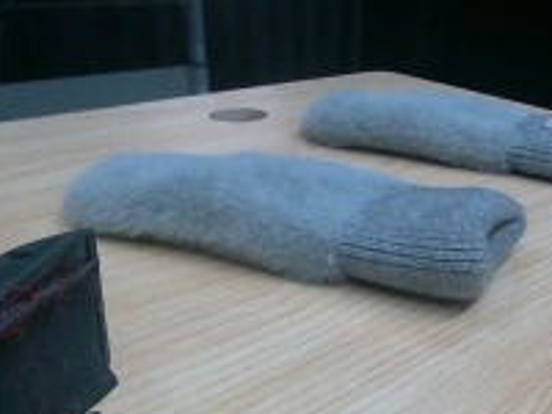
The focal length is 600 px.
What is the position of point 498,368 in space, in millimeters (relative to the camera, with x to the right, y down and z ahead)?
(79, 58, 204)

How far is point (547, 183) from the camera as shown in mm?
372

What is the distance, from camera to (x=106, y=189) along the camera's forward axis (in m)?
0.31

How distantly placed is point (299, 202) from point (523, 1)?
634mm

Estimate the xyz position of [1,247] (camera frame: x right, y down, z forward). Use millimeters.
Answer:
(-131, 20, 302)

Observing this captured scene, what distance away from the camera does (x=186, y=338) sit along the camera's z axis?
0.23 meters

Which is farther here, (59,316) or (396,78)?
(396,78)

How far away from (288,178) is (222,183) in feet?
0.11

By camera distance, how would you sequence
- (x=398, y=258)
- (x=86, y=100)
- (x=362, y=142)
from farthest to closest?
(x=86, y=100), (x=362, y=142), (x=398, y=258)

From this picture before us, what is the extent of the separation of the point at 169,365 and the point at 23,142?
0.31 meters

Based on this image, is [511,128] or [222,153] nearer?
[511,128]

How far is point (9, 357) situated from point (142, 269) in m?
0.21

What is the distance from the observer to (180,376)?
8.17 inches

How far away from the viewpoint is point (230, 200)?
28.1cm

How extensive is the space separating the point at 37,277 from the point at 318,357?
0.500 feet

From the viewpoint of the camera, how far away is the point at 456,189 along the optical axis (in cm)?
27.3

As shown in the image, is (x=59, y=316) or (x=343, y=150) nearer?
(x=59, y=316)

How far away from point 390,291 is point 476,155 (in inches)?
6.71

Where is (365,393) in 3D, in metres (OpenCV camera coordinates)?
(0.030, 0.062, 0.195)

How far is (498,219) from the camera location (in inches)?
9.99

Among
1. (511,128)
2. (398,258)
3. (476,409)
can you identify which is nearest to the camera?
(476,409)

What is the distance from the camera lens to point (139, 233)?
30.0cm

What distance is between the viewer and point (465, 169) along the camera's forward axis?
0.40 m
